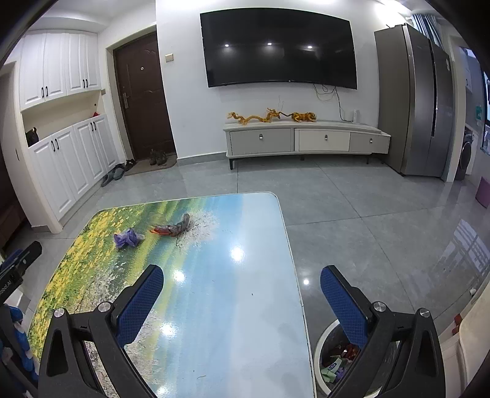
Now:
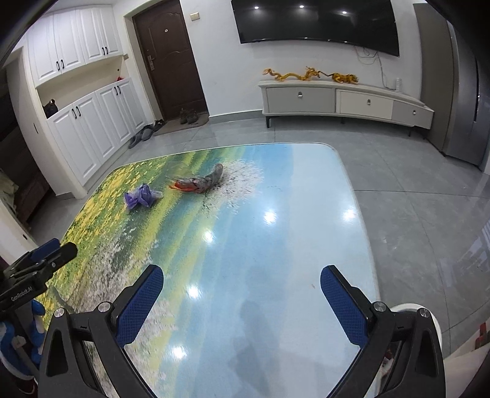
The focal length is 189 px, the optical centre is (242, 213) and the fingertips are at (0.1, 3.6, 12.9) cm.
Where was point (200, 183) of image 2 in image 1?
[173, 229]
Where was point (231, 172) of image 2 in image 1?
[195, 220]
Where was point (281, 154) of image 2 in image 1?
[233, 204]
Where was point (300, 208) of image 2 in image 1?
[246, 246]
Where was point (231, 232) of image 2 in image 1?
[197, 265]
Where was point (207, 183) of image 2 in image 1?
[178, 228]
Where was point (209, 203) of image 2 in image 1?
[180, 244]
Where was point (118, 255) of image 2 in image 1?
[113, 282]
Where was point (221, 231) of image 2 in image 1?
[190, 265]
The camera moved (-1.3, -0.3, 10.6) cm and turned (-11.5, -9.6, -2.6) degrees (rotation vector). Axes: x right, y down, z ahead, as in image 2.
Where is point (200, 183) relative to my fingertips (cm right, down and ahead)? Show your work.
Match in image 1: (173, 229)
Lens distortion: small
Without the rotation = (173, 229) rotated by (11.5, 9.6, 2.6) degrees = (207, 189)
Shift in x = 207 − 200 = 7 px, too small to triangulate
Estimated depth ≈ 27.8 cm
Right of the camera = (x − centre x) × depth / focal length = (200 − 242) × 27.8 / 189 = -6.2 cm
Down from the camera = (y − centre y) × depth / focal length = (183 − 213) × 27.8 / 189 = -4.4 cm
Offset = (right, down, depth) − fingertips = (-6.2, -4.4, 27.8) − (0.1, 3.6, 12.9) = (-6.3, -8.0, 14.9) cm
Between the fingers? no
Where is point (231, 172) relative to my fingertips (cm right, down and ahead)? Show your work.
Match in image 1: (195, 220)
Lens distortion: small
Without the rotation = (195, 220) rotated by (11.5, 9.6, 2.6) degrees = (228, 181)
Shift in y = 181 − 172 = 9 px, too small to triangulate
Estimated depth ≈ 31.6 cm
Right of the camera = (x − centre x) × depth / focal length = (231 − 242) × 31.6 / 189 = -1.8 cm
Down from the camera = (y − centre y) × depth / focal length = (172 − 213) × 31.6 / 189 = -6.9 cm
Offset = (right, down, depth) − fingertips = (-1.8, -6.9, 31.6) − (0.1, 3.6, 12.9) = (-1.9, -10.5, 18.7) cm
Between the fingers? no
